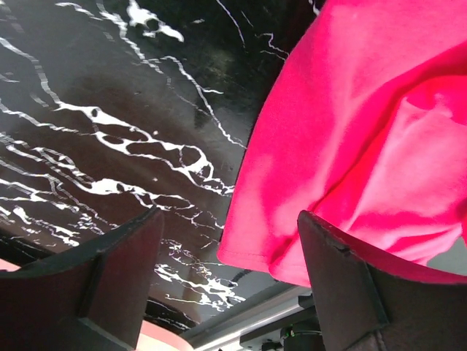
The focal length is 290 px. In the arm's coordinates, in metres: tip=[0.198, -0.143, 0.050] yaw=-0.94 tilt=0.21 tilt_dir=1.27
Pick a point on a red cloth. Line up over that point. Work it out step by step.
Red cloth: at (359, 142)
Where the gripper would land: (239, 171)
Gap right in the image ≈ 0.063 m
Gap up in the image ≈ 0.029 m
Image right, in the arm's axes = (cos(yaw), sin(yaw)) = (cos(-0.94), sin(-0.94)) = (0.590, -0.808)
Image up, in the arm's axes = (-sin(yaw), cos(yaw)) = (0.808, 0.590)
Move = gap right × image right + gap up × image up = 0.063 × (0.590, -0.808) + 0.029 × (0.808, 0.590) = (0.061, -0.034) m
Target = tip + move = (0.198, -0.143) + (0.061, -0.034) = (0.259, -0.177) m
Length of the move = √(0.061² + (-0.034)²) = 0.070 m
Already lined up (within 0.02 m)? 0.070 ≥ 0.02, so no
